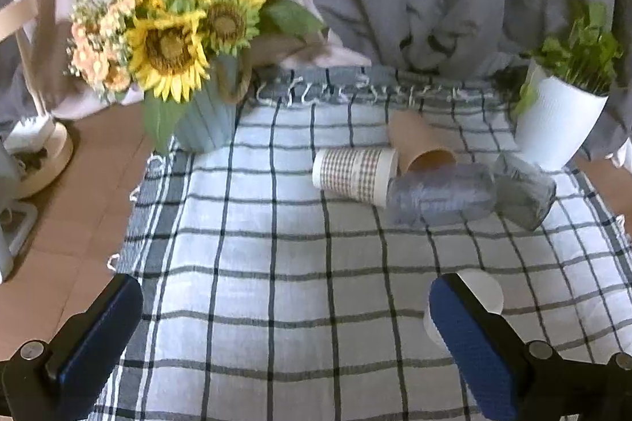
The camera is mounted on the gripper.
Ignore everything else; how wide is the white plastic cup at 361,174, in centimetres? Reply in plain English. Width-wise, the white plastic cup at 361,174 comes in at 5.9 cm.
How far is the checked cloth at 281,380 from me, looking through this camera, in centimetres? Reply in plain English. The checked cloth at 281,380 is at a depth of 27.8 cm.
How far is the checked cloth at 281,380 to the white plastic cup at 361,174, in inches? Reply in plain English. The actual distance between the checked cloth at 281,380 and the white plastic cup at 361,174 is close to 9.2 in.
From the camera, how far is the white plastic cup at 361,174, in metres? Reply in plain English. From where the picture was taken, the white plastic cup at 361,174 is about 0.387 m away.
